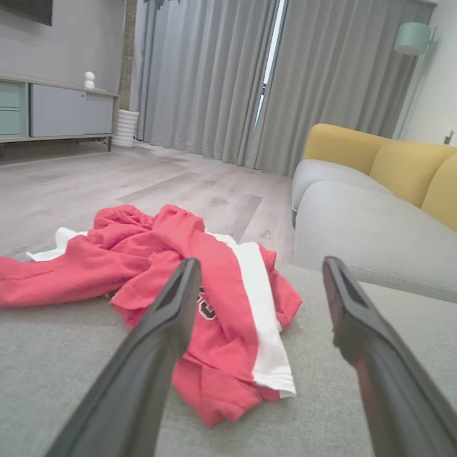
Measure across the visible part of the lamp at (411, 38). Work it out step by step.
Actual span ≈ 28.5 cm
Edges: (396, 36), (429, 41)
Apparent span = √((429 − 396)² + (41 − 36)²) = 33 px
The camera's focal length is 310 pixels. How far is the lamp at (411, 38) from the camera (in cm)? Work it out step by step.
Distance from the camera = focal length × actual span / apparent span = 310 × 28.5 / 33 = 267.7 cm
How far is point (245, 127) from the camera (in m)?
3.545
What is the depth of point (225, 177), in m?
2.817
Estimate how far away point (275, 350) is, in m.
0.246
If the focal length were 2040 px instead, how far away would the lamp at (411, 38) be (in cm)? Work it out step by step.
Distance from the camera = focal length × actual span / apparent span = 2040 × 28.5 / 33 = 1761.8 cm
